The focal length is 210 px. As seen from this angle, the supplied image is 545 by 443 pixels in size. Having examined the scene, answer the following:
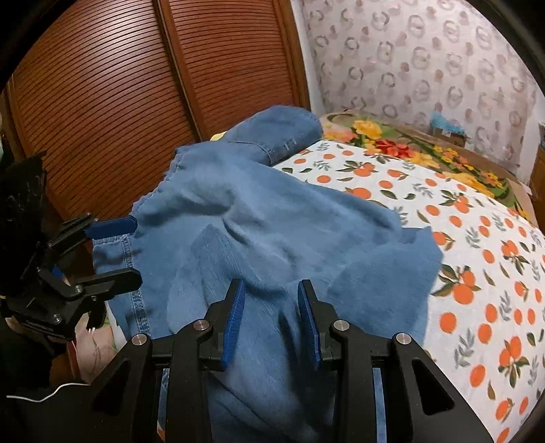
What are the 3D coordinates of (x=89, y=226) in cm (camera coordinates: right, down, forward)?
(-18.5, -0.7, 16.3)

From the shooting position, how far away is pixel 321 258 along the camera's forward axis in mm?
179

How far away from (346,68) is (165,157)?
1.787 meters

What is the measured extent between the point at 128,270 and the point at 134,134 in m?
0.740

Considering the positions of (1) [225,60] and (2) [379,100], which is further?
(2) [379,100]

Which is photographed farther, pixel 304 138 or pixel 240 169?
pixel 304 138

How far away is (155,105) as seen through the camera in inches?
24.69

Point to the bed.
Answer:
(477, 239)

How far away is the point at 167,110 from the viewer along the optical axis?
0.670 m

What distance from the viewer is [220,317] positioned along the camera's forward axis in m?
0.089

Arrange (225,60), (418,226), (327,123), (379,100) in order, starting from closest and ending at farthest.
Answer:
(418,226)
(225,60)
(327,123)
(379,100)

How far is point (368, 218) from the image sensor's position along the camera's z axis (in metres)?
0.203

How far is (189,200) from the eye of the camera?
22.4cm

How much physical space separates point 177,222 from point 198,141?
0.758 metres

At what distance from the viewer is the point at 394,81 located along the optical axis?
4.074ft

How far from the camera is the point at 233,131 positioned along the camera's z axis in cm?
43.0

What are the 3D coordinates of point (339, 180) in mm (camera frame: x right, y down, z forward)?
(107, -82, 312)

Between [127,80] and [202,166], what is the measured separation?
0.676 metres
